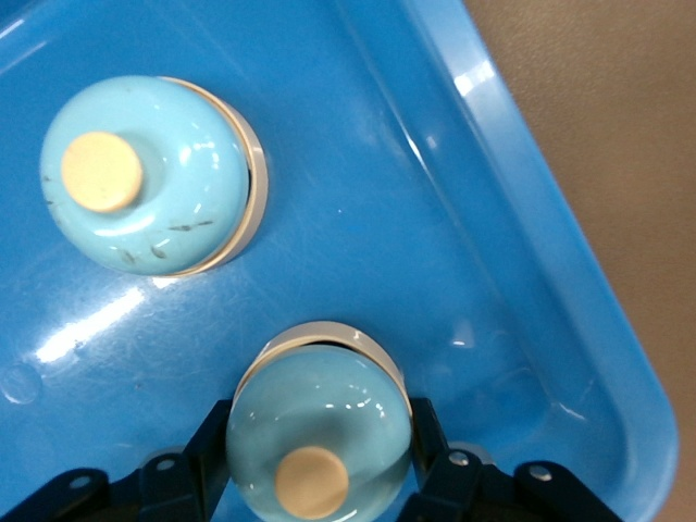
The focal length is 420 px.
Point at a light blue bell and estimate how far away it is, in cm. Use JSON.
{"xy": [318, 426], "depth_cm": 11.7}
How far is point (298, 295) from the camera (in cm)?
15.1
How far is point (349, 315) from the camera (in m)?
0.151
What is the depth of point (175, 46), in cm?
14.3
